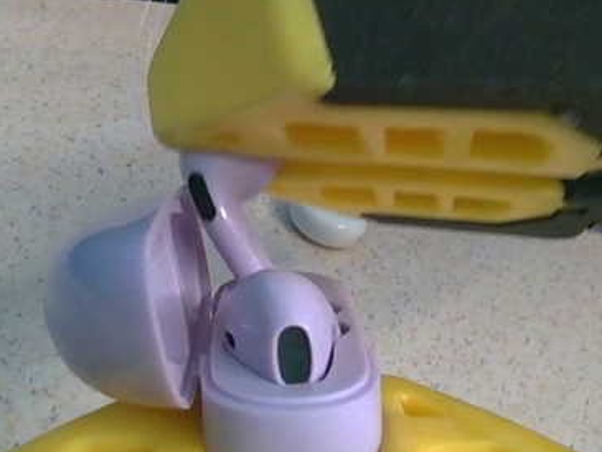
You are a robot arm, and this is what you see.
How far is it from pixel (182,221) over to pixel (579,342) (centimetres)?
Answer: 40cm
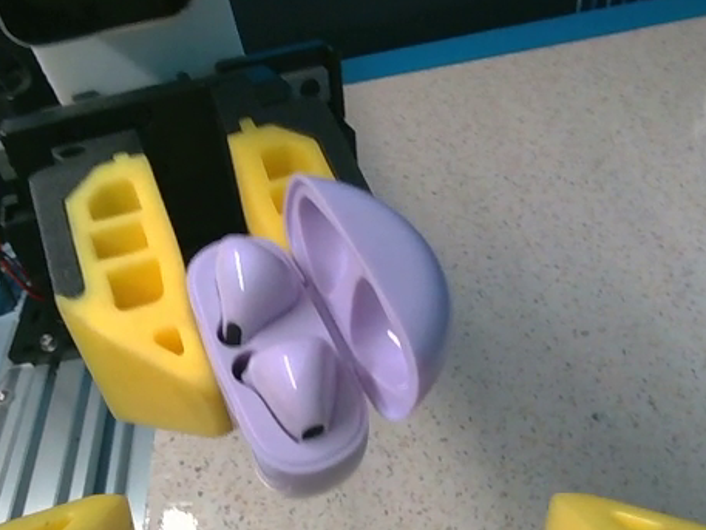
How far is it from pixel (353,467) over to pixel (5,312) (centimetres)?
Answer: 49cm
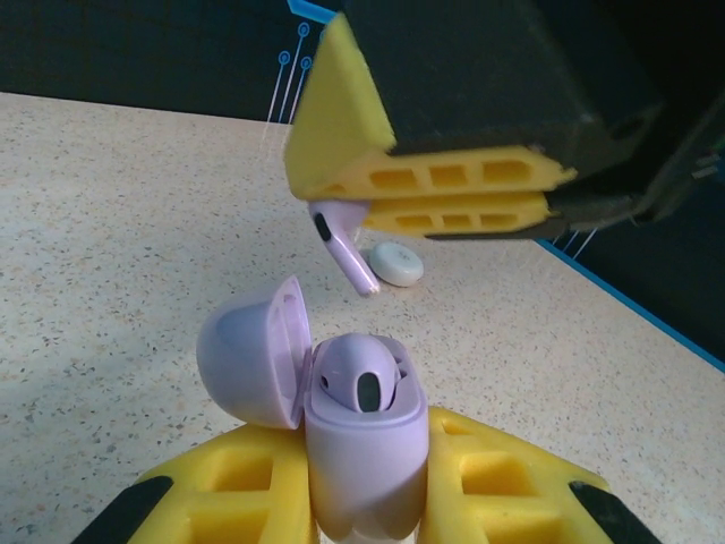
How far is it from pixel (113,218) over to pixel (293,501) (centimetres)?
Answer: 31cm
